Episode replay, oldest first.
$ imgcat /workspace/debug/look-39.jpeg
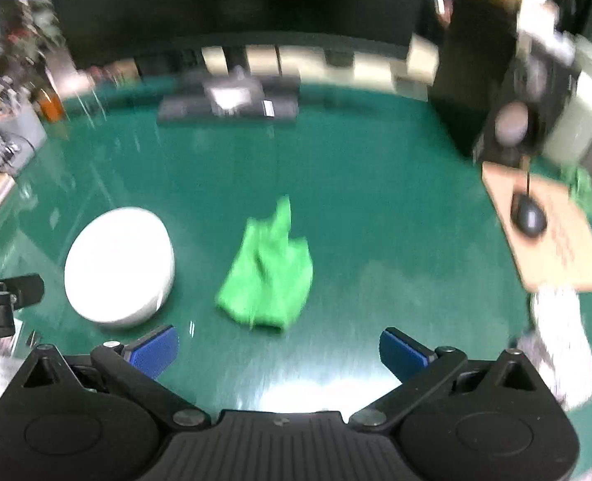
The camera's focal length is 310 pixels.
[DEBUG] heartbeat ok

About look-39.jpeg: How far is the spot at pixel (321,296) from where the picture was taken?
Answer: 27.8 cm
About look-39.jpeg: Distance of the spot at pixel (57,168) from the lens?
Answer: 36.3 cm
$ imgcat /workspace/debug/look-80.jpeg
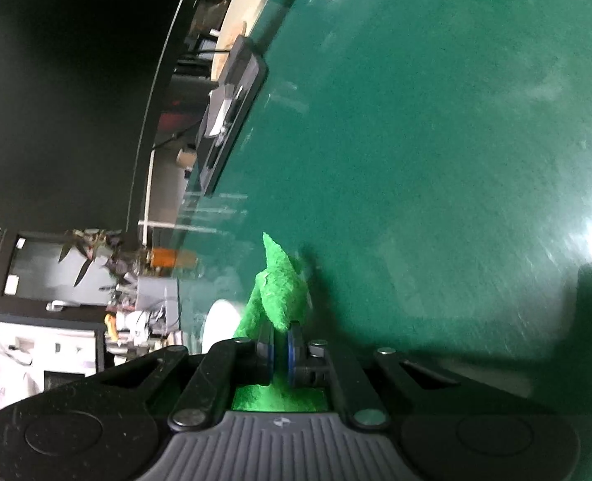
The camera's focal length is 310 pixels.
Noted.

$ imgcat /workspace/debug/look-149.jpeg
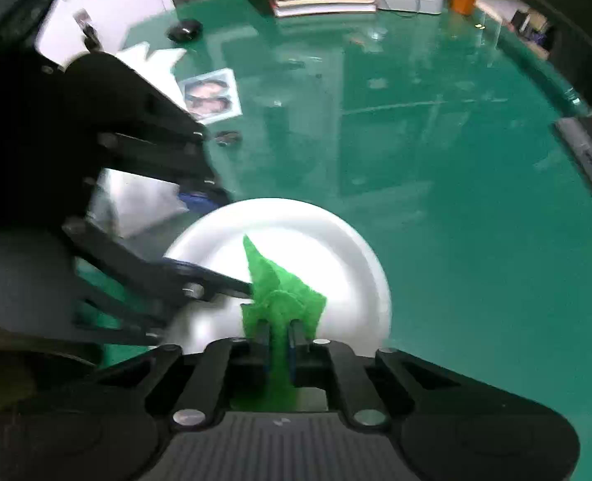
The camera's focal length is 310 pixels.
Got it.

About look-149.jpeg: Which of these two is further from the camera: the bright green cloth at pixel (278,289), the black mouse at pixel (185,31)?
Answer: The black mouse
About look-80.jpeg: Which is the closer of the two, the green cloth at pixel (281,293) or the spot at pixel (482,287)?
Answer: The spot at pixel (482,287)
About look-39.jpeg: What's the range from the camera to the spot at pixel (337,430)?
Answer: 5.2 cm
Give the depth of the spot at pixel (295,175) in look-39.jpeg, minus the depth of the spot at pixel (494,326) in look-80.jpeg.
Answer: 26.3 cm
